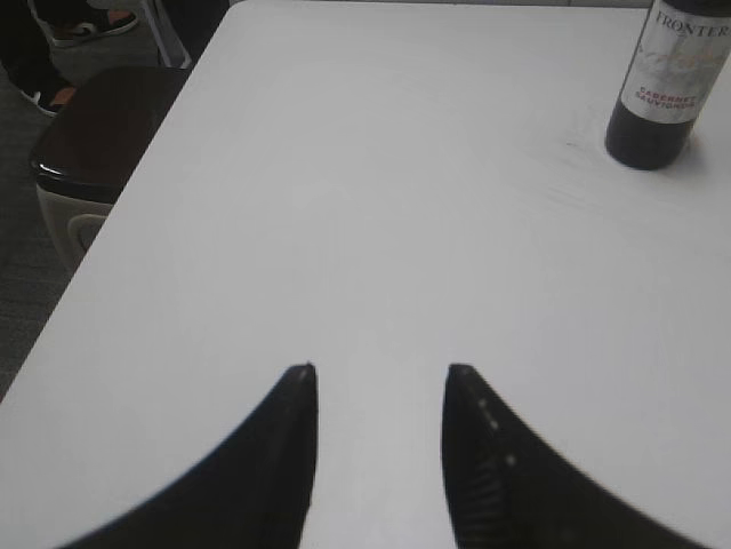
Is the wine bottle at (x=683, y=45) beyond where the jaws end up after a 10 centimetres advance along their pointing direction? Yep
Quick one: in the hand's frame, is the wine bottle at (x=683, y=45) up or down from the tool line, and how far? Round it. The up/down offset of the wine bottle at (x=683, y=45) from the tool axis, in the end effector's frame, is 7 centimetres up.
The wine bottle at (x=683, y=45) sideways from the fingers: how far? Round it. Roughly 20 centimetres right for the wine bottle at (x=683, y=45).
